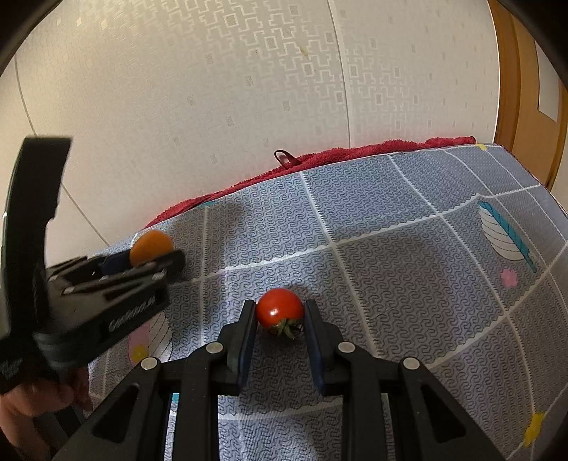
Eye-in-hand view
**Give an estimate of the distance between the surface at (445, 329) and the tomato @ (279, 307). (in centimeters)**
10.5

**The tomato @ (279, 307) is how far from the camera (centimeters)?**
11.4

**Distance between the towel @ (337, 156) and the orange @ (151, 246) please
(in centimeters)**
21.5

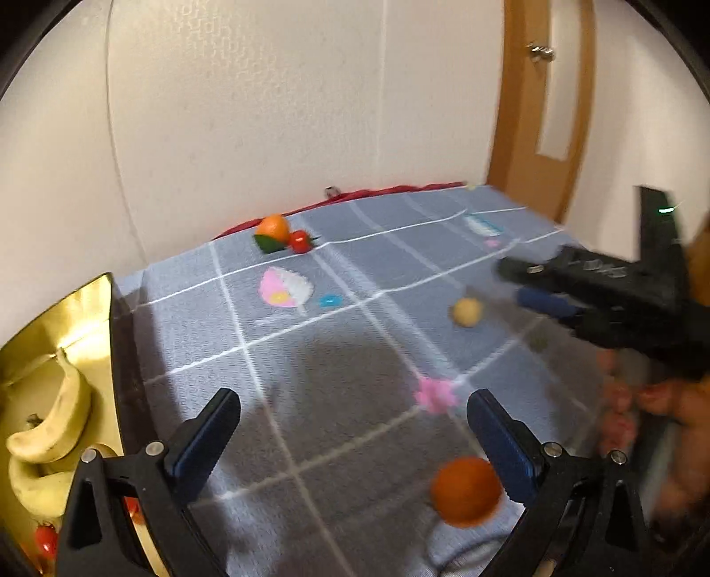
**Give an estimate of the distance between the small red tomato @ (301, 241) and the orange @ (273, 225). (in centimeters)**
3.6

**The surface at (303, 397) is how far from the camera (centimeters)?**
17.0

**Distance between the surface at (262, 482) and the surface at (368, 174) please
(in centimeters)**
45.6

